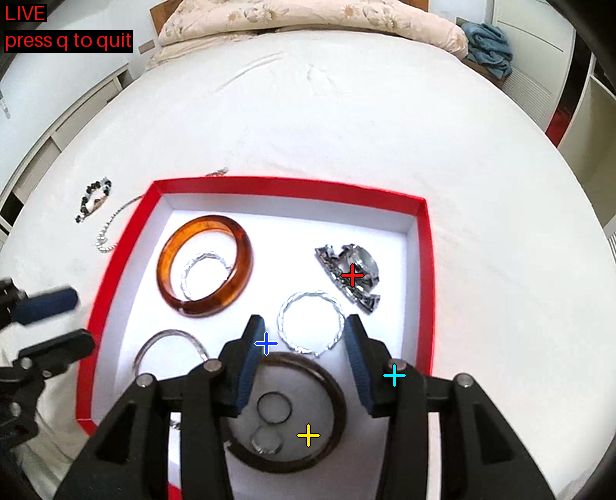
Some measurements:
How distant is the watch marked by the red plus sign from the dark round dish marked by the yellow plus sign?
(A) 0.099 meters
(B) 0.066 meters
(A)
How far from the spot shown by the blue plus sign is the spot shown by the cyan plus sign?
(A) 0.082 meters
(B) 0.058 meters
(A)
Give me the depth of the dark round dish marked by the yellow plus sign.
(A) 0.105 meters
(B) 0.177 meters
(A)
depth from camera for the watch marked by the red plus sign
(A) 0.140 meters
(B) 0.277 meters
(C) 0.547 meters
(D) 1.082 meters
(A)
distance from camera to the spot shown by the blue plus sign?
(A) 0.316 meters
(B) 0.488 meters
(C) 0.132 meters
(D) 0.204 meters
(C)
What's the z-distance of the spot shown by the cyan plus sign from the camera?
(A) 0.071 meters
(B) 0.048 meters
(A)
